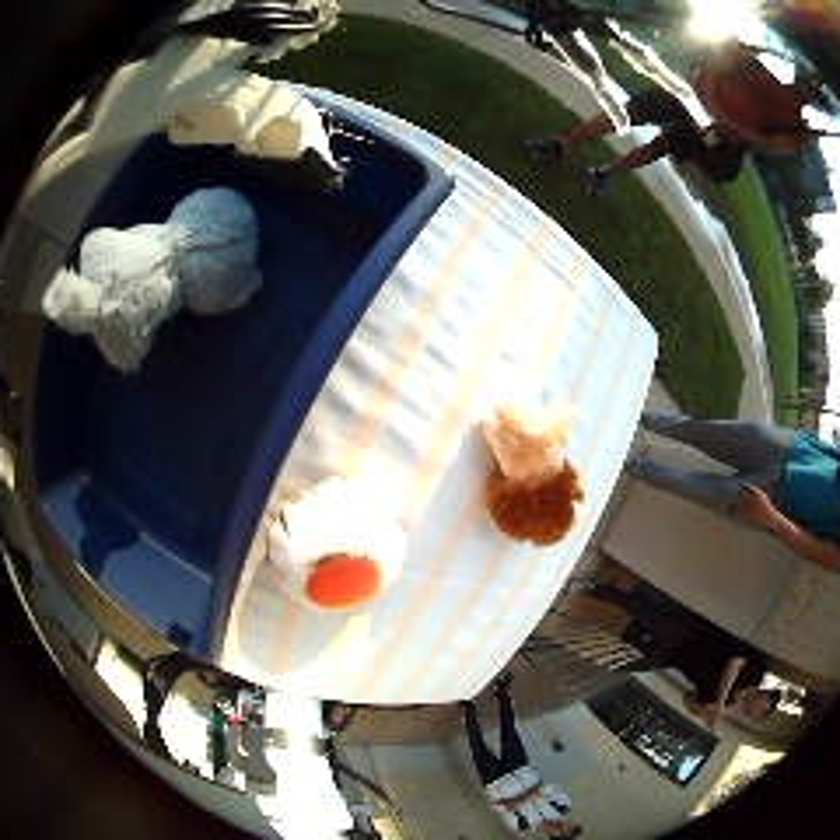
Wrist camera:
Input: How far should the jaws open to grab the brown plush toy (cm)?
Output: approximately 8.3cm
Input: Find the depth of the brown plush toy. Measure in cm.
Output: approximately 21.5cm
